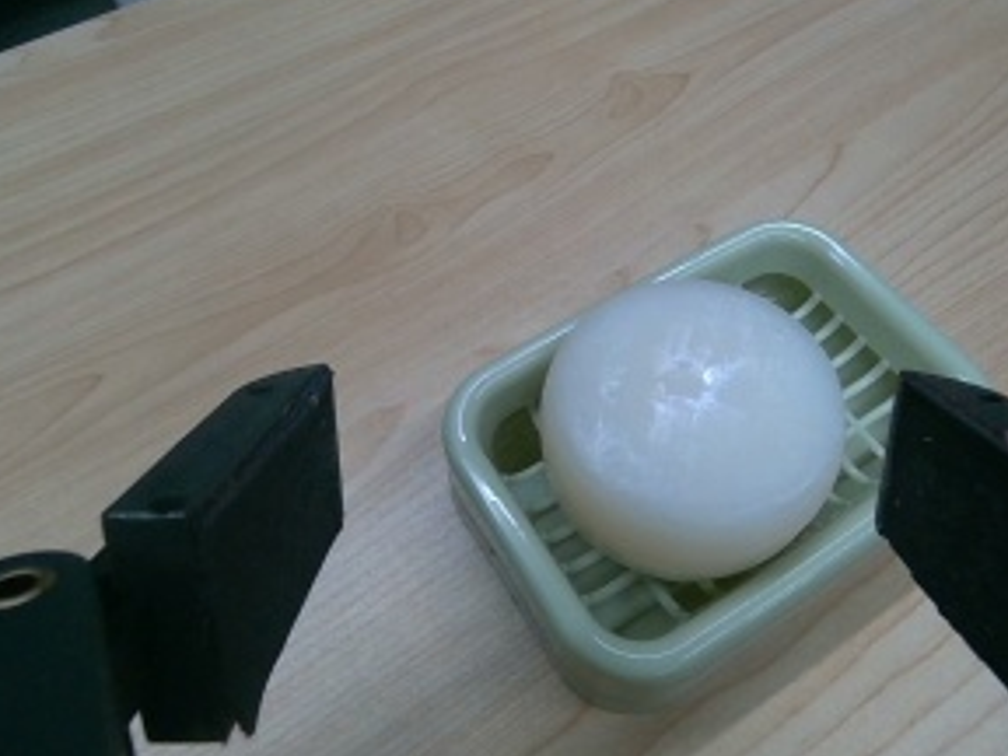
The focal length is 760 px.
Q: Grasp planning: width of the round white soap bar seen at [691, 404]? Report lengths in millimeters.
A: approximately 64mm
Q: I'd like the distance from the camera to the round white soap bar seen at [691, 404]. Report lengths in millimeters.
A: approximately 156mm
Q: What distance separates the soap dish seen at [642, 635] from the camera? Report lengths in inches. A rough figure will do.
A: approximately 6in
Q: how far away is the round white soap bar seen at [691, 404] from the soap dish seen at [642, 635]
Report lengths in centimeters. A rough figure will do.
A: approximately 5cm
